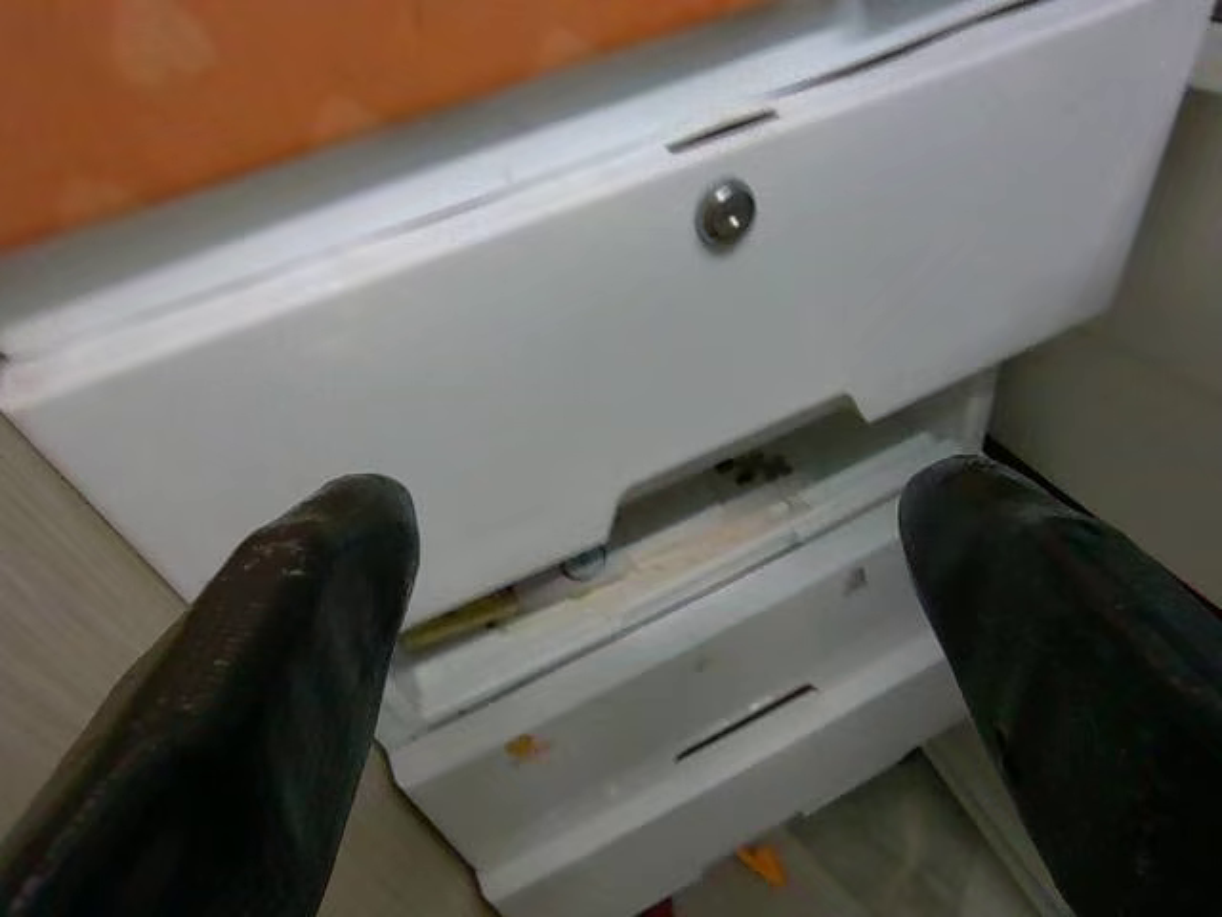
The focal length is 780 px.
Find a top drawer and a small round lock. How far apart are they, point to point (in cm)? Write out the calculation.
Top drawer: at (575, 365), depth ≈ 25.4 cm
Small round lock: at (724, 213), depth ≈ 24.0 cm
Difference across the image ≈ 6.5 cm
Depth difference = 25.4 - 24.0 = 1.4 cm
Total distance = √(difference across the image² + depth difference²) = √(6.5² + 1.4²) = 6.6 cm
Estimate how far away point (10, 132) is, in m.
0.168
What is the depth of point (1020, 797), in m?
0.076
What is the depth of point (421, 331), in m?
0.225
